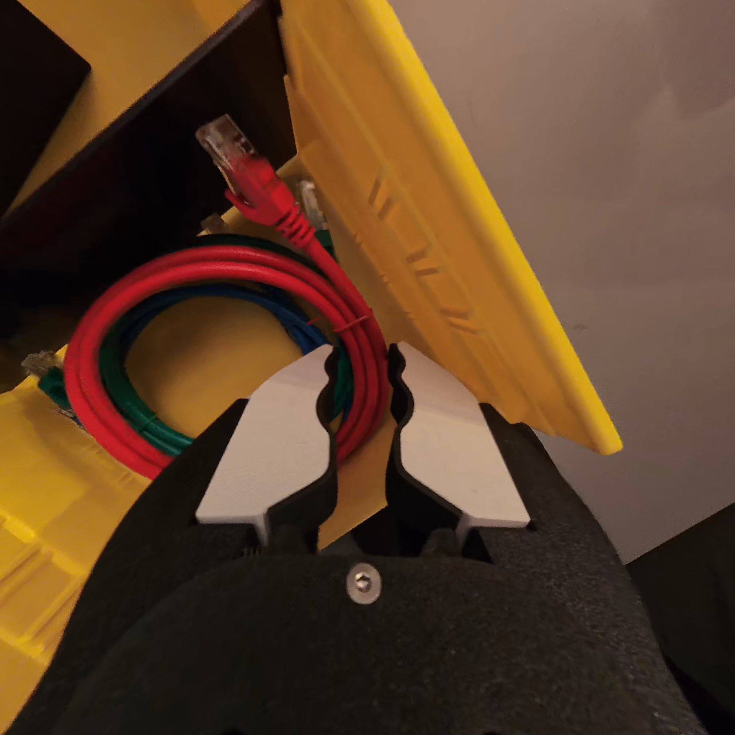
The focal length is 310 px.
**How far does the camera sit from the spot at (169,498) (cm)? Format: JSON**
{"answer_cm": 6.5}

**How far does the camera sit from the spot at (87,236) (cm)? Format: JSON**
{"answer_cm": 9.7}

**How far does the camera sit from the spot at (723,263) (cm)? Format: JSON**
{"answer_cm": 17.1}

